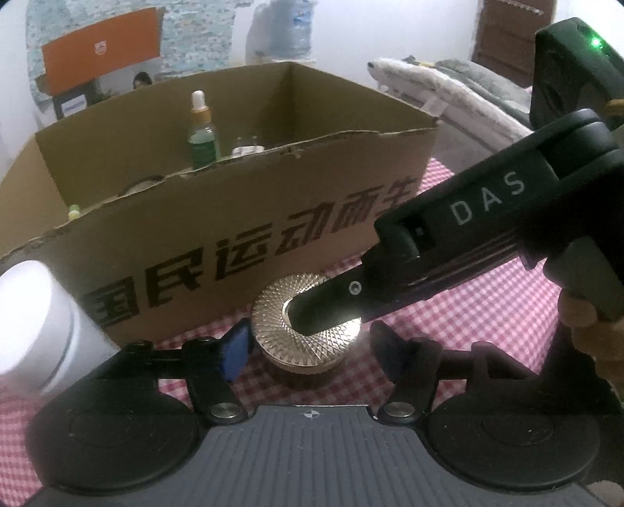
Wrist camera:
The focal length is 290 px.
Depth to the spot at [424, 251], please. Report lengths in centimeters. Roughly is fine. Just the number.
6
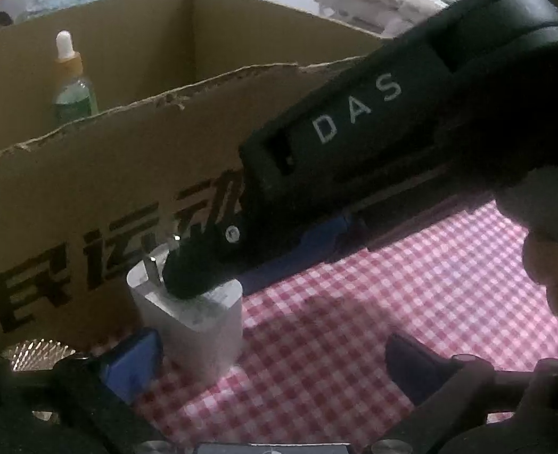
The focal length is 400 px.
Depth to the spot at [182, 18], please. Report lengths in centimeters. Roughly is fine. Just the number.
29
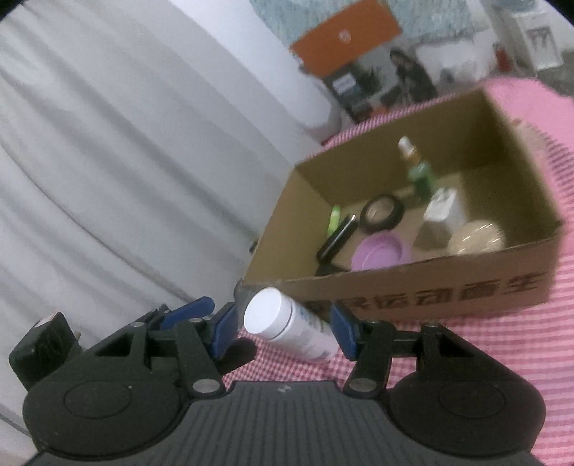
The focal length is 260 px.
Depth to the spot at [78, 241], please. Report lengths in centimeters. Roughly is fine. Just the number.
82
